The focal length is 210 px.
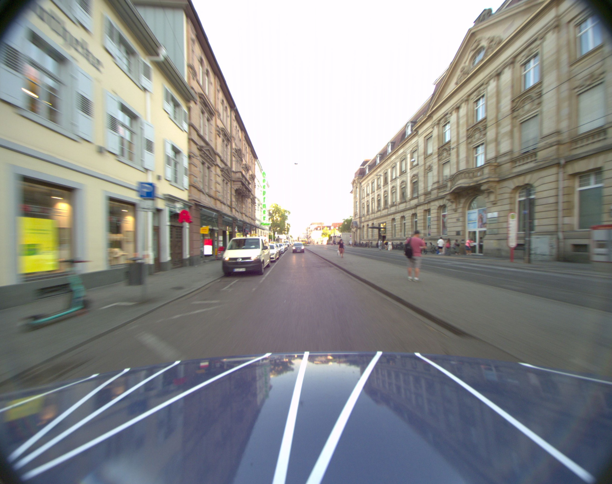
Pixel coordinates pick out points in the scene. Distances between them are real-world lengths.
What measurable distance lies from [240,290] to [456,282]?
7944 mm

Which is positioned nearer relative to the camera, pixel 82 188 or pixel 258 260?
pixel 82 188

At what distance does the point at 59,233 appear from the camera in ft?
21.1

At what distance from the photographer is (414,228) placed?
3237 cm

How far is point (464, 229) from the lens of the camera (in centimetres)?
2142

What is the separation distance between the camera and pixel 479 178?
18530mm

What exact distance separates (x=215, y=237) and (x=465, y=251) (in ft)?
76.9

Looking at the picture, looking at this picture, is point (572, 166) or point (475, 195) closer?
point (572, 166)

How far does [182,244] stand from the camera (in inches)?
498

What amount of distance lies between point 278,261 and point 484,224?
18.9 meters

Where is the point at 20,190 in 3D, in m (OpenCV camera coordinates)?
(-7.37, -1.38, 5.52)

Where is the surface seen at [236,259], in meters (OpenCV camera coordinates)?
(-3.22, 0.67, 9.81)

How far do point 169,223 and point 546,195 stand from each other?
2346 centimetres

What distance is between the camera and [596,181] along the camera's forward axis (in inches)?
489

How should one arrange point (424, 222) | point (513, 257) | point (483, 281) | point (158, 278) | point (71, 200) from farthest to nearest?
point (424, 222)
point (513, 257)
point (158, 278)
point (483, 281)
point (71, 200)

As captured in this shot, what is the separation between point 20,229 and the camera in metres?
5.42

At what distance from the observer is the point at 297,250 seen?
30.2 metres

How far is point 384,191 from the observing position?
41534 mm

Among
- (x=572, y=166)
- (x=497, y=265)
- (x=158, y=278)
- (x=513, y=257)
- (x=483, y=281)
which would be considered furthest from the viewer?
(x=513, y=257)

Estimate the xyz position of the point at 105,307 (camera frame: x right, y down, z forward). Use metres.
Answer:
(-5.33, 1.65, 5.68)

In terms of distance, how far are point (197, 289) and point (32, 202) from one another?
19.8ft

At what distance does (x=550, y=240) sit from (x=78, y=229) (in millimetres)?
23167
